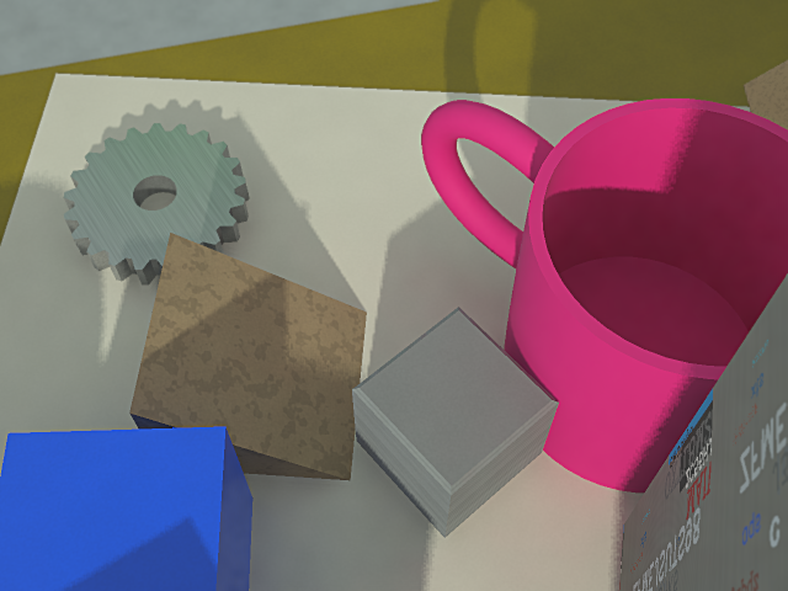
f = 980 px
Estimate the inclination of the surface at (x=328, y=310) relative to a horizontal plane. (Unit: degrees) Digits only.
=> 35
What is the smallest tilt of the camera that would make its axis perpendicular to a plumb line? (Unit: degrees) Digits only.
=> 59
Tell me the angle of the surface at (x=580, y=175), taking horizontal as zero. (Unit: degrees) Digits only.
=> 90
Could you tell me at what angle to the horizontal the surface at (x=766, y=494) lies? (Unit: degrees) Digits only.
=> 90
